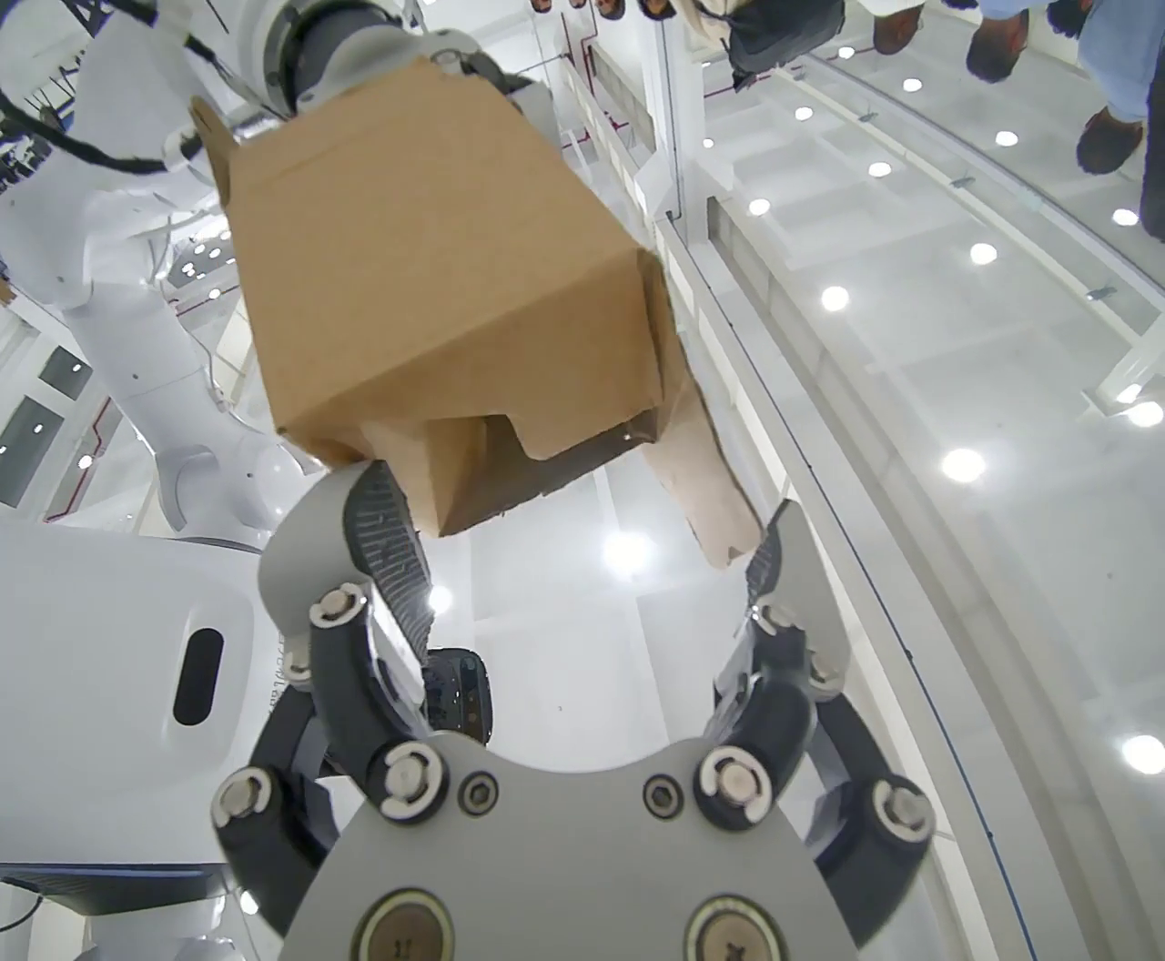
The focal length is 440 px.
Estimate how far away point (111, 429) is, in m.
5.017
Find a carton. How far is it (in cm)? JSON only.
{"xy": [435, 271], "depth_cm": 8.7}
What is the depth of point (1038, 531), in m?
3.194
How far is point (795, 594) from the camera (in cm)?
9.0
